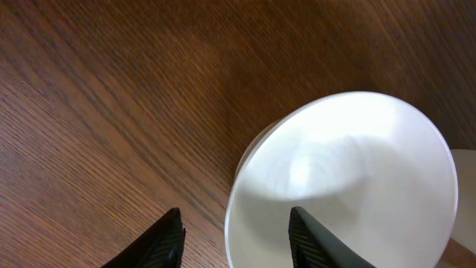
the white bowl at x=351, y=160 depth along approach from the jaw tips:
6.6 cm.
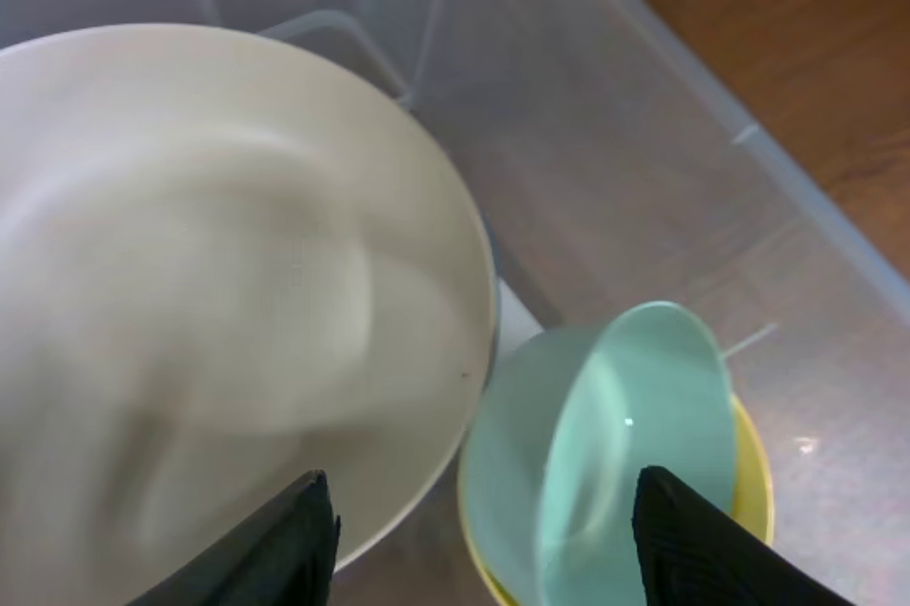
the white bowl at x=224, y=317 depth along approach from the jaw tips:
12.7 cm.
